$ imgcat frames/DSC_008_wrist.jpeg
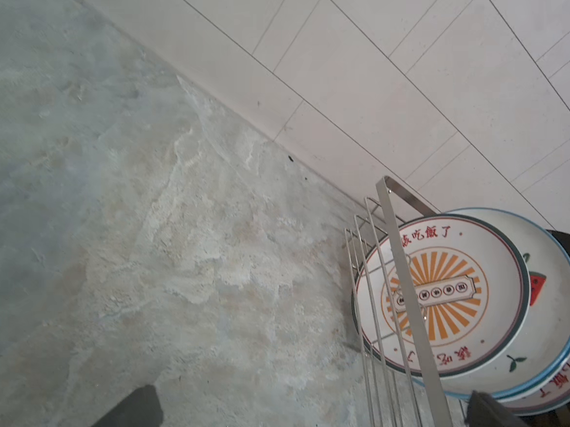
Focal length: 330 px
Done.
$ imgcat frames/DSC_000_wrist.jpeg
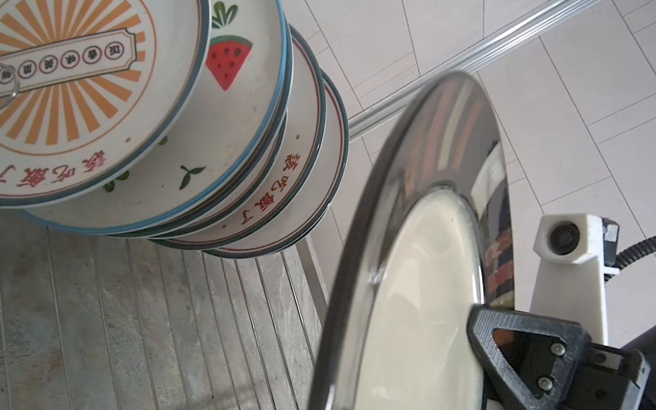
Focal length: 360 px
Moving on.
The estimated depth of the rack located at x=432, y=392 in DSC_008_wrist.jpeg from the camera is 0.224 meters.
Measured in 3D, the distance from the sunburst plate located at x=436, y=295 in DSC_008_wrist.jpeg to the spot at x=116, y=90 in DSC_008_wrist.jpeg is 0.403 meters.
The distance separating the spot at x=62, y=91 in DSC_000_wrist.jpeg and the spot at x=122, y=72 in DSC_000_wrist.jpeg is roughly 0.034 meters.
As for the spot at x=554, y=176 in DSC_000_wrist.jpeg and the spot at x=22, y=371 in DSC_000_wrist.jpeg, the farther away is the spot at x=554, y=176 in DSC_000_wrist.jpeg.
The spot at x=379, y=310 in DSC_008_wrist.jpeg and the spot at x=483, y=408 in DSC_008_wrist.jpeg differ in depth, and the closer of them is the spot at x=483, y=408 in DSC_008_wrist.jpeg.
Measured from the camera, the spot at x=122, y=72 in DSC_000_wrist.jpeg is 0.212 meters away.
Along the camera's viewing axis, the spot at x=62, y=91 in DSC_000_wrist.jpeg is 0.209 meters out.
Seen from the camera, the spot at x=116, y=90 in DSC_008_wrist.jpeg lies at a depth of 0.374 meters.
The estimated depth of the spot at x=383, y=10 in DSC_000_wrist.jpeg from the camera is 0.657 meters.
